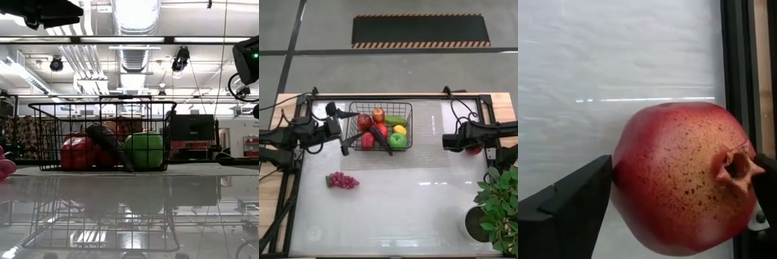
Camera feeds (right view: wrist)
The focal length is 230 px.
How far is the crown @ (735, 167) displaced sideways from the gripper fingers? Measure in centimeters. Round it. 2 centimeters to the right.
